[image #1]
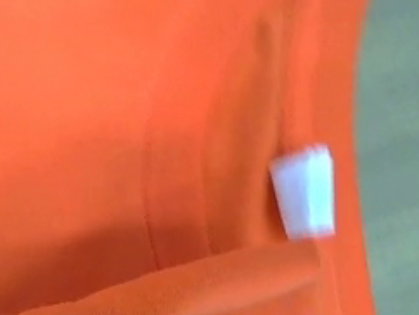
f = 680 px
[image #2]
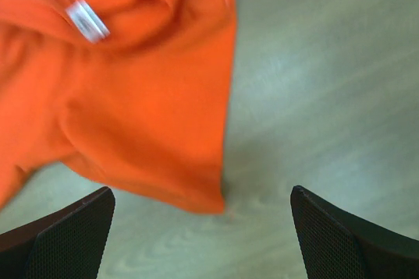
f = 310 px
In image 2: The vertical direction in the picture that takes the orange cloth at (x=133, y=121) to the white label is up.
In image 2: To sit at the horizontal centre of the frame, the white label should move right.
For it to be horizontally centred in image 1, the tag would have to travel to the left.
